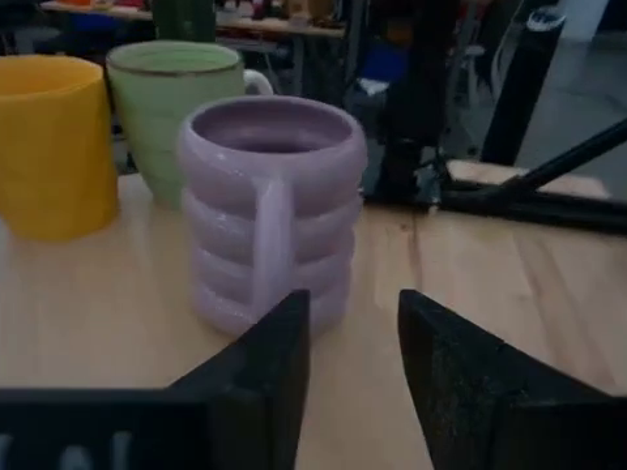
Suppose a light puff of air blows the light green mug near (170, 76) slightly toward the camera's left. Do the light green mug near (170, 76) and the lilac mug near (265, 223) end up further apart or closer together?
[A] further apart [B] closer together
A
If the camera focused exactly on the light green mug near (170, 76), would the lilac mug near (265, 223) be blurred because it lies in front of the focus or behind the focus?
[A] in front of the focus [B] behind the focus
A
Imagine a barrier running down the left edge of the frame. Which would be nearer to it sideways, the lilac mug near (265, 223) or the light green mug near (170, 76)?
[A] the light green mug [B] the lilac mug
A
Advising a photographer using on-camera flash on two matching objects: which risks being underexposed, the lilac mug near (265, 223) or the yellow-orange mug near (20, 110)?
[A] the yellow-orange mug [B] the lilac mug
A
